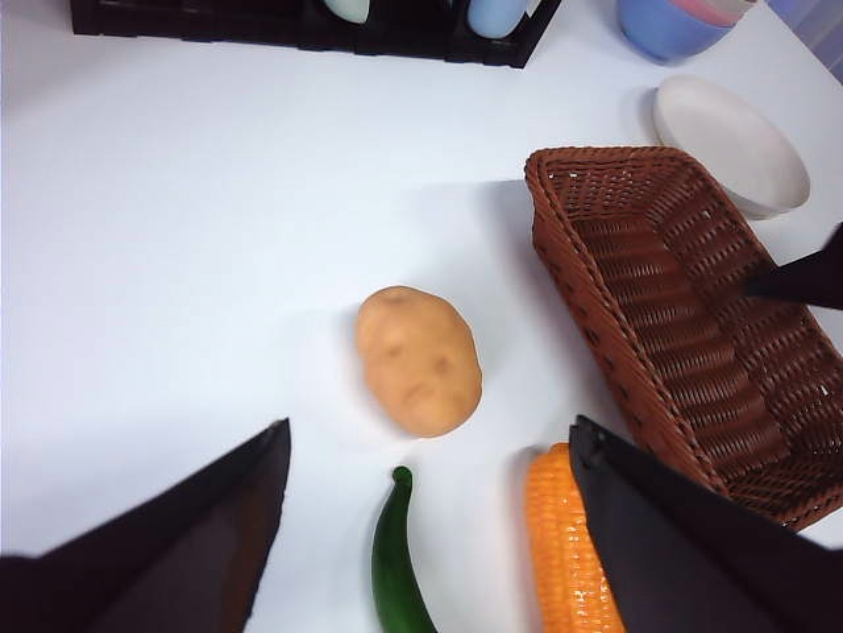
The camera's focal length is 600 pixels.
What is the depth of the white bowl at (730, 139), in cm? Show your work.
Real size ≈ 19.9 cm
Edges: (659, 86), (801, 205)
Size in pixels = √((801 − 659)² + (205 − 86)²) = 185 px
Distance = focal length × real size / size in pixels = 600 × 19.9 / 185 = 64.5 cm
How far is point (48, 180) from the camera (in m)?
0.36
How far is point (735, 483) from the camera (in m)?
0.40
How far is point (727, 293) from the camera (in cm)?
48.0
